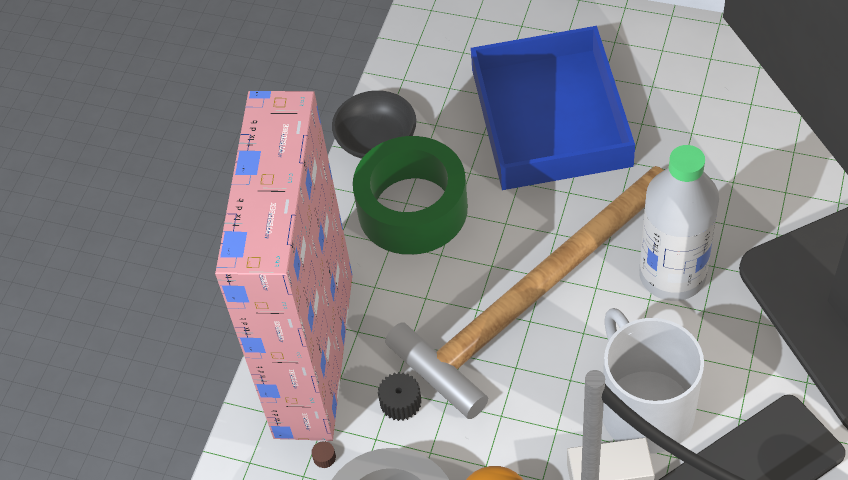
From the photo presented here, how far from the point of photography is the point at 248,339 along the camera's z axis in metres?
1.16

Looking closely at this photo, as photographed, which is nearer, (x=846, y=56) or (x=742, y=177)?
(x=846, y=56)

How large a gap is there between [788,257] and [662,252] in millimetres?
146

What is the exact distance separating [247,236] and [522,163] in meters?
0.40

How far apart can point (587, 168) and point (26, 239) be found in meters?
1.29

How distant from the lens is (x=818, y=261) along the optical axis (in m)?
1.36

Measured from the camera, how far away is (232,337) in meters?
2.29

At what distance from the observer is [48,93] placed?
2.61m

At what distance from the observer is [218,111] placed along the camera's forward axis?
255.5cm

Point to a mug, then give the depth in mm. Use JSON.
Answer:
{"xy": [653, 375], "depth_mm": 1311}

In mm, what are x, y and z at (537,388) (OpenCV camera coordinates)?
(104, 136, 1317)

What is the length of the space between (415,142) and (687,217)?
0.30 m

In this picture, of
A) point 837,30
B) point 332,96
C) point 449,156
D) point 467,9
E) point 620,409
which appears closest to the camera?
point 620,409

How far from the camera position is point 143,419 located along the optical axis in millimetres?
2216

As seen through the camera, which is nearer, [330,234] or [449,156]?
[330,234]

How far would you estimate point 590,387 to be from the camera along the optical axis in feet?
2.85

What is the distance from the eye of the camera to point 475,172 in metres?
1.46

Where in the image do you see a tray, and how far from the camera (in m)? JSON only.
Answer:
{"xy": [551, 108], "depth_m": 1.497}

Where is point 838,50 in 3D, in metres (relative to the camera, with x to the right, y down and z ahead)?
(0.343, -0.157, 1.193)
